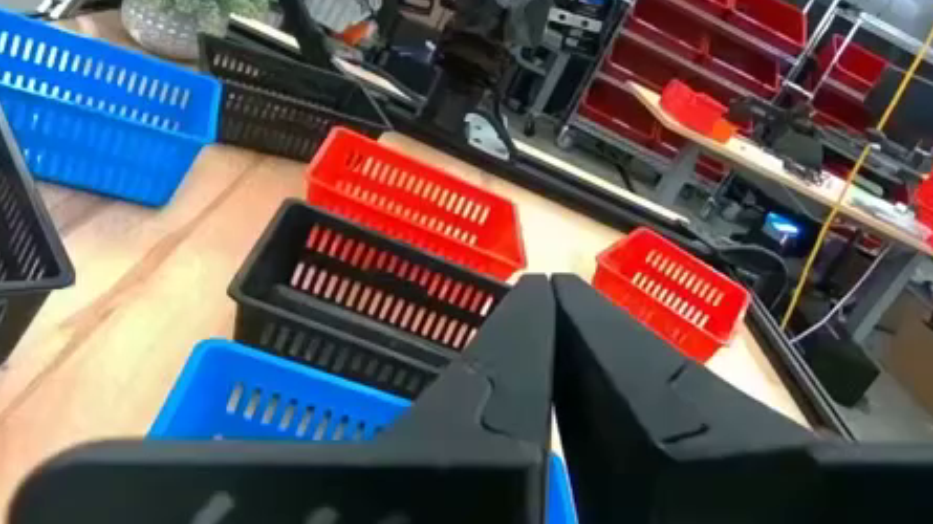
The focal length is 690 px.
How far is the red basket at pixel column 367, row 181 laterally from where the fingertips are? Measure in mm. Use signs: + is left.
+101
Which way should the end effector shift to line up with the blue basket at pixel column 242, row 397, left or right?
left
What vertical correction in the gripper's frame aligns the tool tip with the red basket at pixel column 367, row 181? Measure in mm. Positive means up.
-124
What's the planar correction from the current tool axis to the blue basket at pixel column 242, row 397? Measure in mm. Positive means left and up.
+102, -107
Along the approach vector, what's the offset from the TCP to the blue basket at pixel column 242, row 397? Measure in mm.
114
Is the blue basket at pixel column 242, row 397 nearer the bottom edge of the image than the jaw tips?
yes
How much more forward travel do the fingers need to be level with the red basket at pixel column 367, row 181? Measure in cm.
39.1
